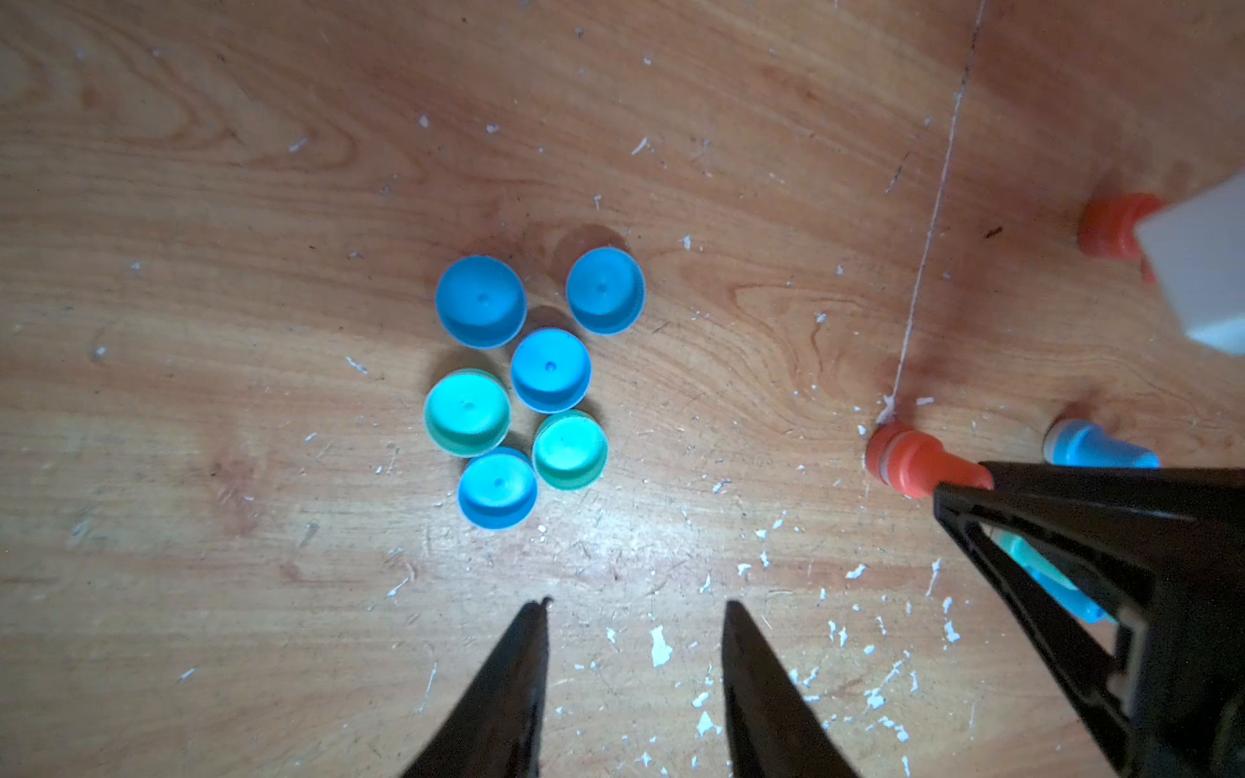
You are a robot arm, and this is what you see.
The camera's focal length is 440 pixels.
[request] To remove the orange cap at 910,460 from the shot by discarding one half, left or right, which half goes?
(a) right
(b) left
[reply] a
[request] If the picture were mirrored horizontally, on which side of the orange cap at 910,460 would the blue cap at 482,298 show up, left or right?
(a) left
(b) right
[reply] b
